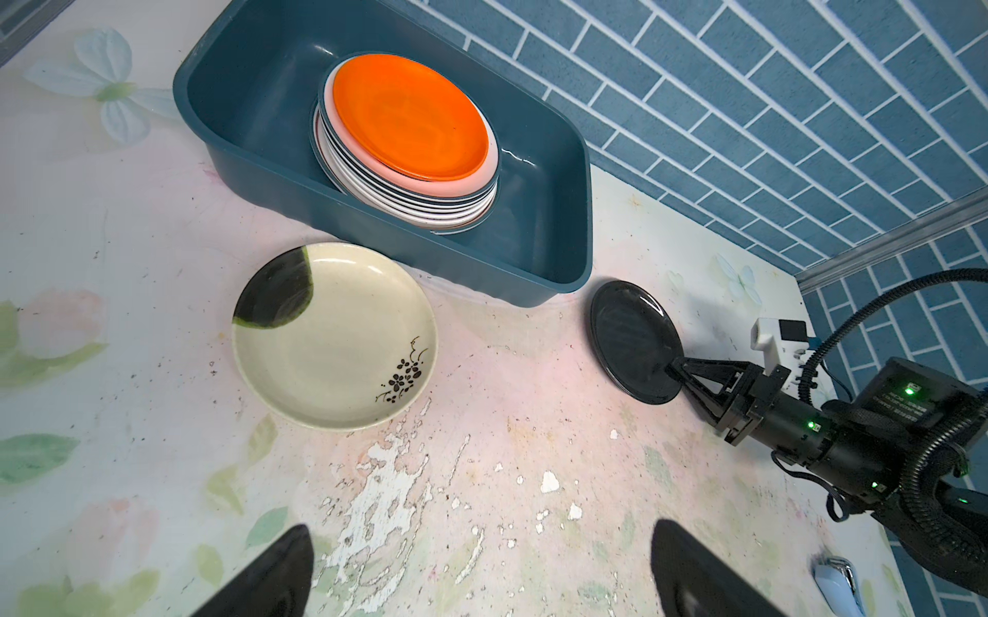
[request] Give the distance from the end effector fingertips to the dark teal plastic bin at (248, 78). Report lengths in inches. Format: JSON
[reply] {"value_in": 16}
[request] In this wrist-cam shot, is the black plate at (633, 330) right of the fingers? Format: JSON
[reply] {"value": true}
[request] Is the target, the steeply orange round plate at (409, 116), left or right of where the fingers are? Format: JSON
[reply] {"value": "left"}
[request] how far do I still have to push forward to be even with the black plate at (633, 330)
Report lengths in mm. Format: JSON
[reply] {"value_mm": 329}
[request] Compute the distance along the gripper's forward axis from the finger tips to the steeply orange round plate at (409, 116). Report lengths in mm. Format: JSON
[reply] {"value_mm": 327}
